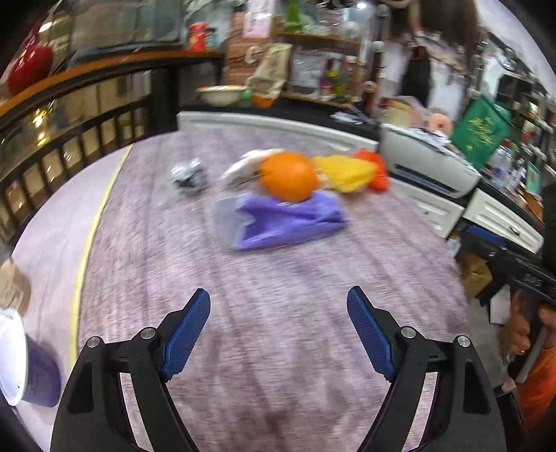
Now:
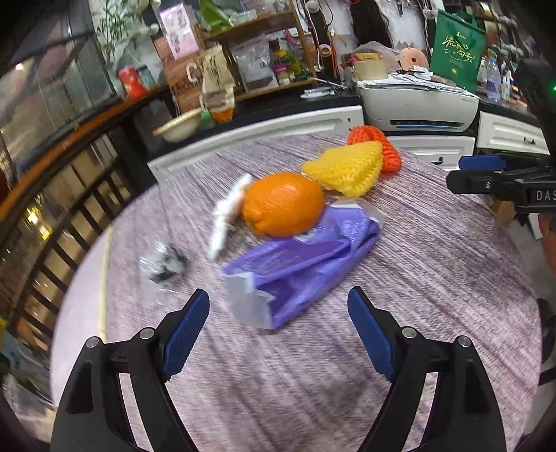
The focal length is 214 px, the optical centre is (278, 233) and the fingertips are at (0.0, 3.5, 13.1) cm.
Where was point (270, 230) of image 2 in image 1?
[271, 185]
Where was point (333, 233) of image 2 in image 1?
[309, 204]
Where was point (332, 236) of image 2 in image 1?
[308, 206]
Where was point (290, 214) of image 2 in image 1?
[289, 182]
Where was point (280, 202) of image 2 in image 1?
[287, 171]
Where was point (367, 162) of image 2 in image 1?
[360, 173]
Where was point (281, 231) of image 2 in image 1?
[278, 191]
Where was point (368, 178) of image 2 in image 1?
[355, 183]
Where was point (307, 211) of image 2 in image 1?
[301, 186]
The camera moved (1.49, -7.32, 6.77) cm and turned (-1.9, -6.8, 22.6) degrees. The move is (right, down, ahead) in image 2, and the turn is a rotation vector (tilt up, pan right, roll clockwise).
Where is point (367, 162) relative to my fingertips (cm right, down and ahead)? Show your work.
Same point in image 1: (360, 173)
Lens distortion: too large to triangulate
Depth ≈ 19.9 cm
Right of the camera ≈ 9.2 cm
Down from the camera ≈ -7.3 cm
From the fingertips = (right, down, depth) − fingertips = (9.2, -7.3, 19.9) − (0.0, 3.5, 13.1) = (9.2, -10.8, 6.8) cm
Between the fingers? no
